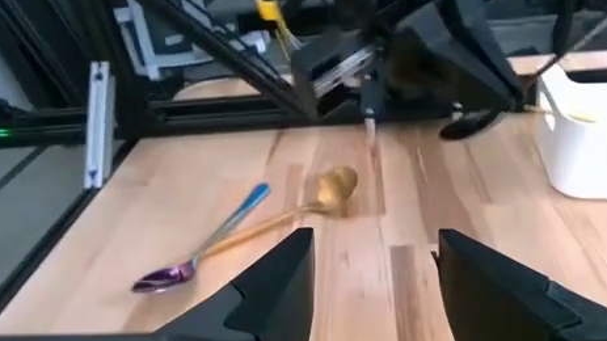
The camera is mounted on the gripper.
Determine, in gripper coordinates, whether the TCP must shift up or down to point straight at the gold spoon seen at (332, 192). down
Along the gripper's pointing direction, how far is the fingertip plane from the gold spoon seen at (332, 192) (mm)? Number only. 285
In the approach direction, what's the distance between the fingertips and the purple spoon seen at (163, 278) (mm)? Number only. 195
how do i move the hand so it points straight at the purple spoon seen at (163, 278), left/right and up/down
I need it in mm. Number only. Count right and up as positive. (-155, -147)
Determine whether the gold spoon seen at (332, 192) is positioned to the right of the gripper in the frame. no
